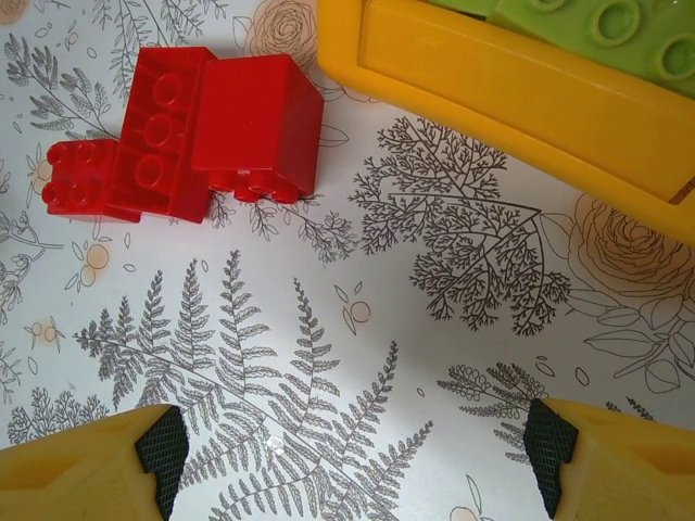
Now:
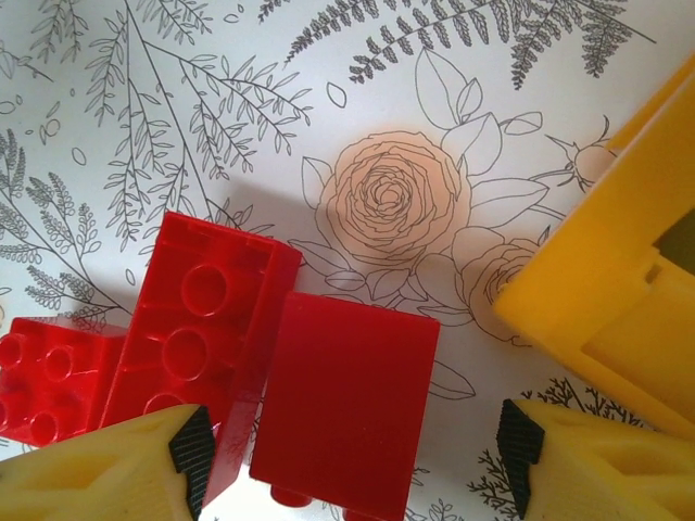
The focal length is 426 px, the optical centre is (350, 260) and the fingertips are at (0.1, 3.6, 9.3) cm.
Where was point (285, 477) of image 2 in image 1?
[213, 162]
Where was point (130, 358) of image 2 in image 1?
[125, 141]
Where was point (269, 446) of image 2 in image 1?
[203, 148]
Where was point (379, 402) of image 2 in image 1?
[259, 107]
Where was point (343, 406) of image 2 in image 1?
[240, 114]
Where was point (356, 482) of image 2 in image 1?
[250, 152]
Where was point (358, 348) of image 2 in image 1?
[246, 81]
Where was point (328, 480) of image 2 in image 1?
[235, 155]
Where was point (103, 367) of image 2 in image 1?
[111, 157]
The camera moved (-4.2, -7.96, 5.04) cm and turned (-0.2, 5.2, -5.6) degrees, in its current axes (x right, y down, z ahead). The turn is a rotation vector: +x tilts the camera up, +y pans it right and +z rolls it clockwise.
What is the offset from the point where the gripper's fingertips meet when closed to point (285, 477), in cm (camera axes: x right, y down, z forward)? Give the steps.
In image 1: (213, 162)
Lens distortion: small
With the camera's turn undone = (213, 162) rotated by (0.2, -5.2, 5.6) degrees = (180, 142)
Disparity in y = 142 − 477 = -335 px
Pixels from centre = 142 − 260 = -118 px
Depth = (focal length × move down − pixels from centre × move ahead) / disparity = (426 × (-7.96) − (-118) × 5.04) / (-335) = (-3390.96 − (-594.72)) / (-335) = -2796.24 / (-335) = 8.3 cm
Right of the camera = (x − centre x) × depth / focal length = (285 − 350) × 8.3 / 426 = -1.3 cm
Down from the camera = (y − centre y) × depth / focal length = (477 − 260) × 8.3 / 426 = 4.2 cm
From the fingertips = (right, down, depth) − fingertips = (-1.3, 4.2, 8.3) − (0.1, 3.6, 9.3) = (-1.4, 0.6, -1.0) cm
If I closed now, would that point be between the fingertips? yes
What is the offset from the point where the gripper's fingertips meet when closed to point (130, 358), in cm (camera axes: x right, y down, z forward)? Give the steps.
In image 1: (125, 141)
Lens distortion: small
With the camera's turn undone = (125, 141) rotated by (0.2, -5.2, 5.6) degrees = (87, 108)
Disparity in y = 108 − 358 = -250 px
Pixels from centre = 108 − 260 = -152 px
Depth = (focal length × move down − pixels from centre × move ahead) / disparity = (426 × (-7.96) − (-152) × 5.04) / (-250) = (-3390.96 − (-766.08)) / (-250) = -2624.88 / (-250) = 10.5 cm
Right of the camera = (x − centre x) × depth / focal length = (130 − 350) × 10.5 / 426 = -5.4 cm
Down from the camera = (y − centre y) × depth / focal length = (358 − 260) × 10.5 / 426 = 2.4 cm
From the fingertips = (right, down, depth) − fingertips = (-5.4, 2.4, 10.5) − (0.1, 3.6, 9.3) = (-5.5, -1.2, 1.2) cm
If I closed now, would that point be between the fingertips? no
